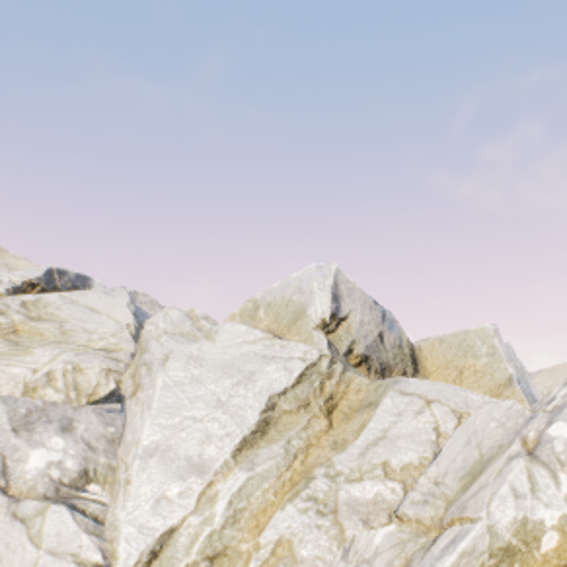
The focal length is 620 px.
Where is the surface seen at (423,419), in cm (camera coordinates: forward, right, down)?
(1478, 349, 342)

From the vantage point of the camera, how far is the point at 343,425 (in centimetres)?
1611

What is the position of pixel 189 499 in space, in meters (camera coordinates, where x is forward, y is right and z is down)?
(13.92, -2.01, 4.88)

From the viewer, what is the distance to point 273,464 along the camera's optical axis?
1478 cm

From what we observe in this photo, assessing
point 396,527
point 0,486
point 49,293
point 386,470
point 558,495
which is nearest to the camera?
point 558,495

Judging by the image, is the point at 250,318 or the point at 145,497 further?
the point at 250,318

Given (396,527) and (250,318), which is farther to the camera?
(250,318)

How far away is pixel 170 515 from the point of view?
44.9 feet

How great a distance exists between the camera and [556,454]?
9.44 m

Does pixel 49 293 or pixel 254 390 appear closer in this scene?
pixel 254 390

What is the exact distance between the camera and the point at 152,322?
822 inches

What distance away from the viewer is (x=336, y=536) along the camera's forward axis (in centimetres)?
1294

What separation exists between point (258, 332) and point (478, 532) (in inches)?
417

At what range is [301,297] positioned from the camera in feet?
63.4

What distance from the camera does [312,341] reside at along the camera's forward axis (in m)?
17.7

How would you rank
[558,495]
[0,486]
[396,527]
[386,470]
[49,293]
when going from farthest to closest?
[49,293] → [0,486] → [386,470] → [396,527] → [558,495]

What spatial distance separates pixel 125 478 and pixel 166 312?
23.2ft

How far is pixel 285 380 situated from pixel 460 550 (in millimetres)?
8660

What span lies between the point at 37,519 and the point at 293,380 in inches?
260

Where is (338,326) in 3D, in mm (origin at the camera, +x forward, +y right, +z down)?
(18673, 1719, 1379)

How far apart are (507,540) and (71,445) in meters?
11.9

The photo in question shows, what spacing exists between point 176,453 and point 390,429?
5.11 metres

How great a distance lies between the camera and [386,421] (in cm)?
1497
